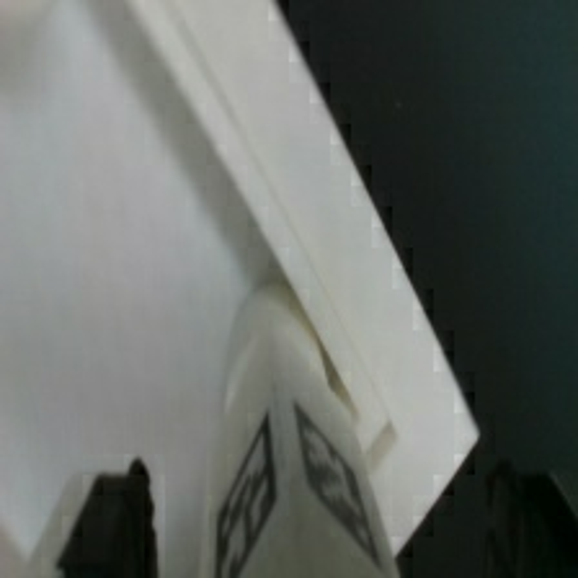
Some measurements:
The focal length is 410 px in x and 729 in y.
- How far does the camera sit from the point at (300,414)? (Unit: centimeters)
- about 8.3 centimeters
- How far does the camera sit from the point at (114,207)? (Unit: centimeters)
- about 13.7 centimeters
- How far does the camera sit from the point at (525,89)? (Unit: centimeters)
- about 14.4 centimeters
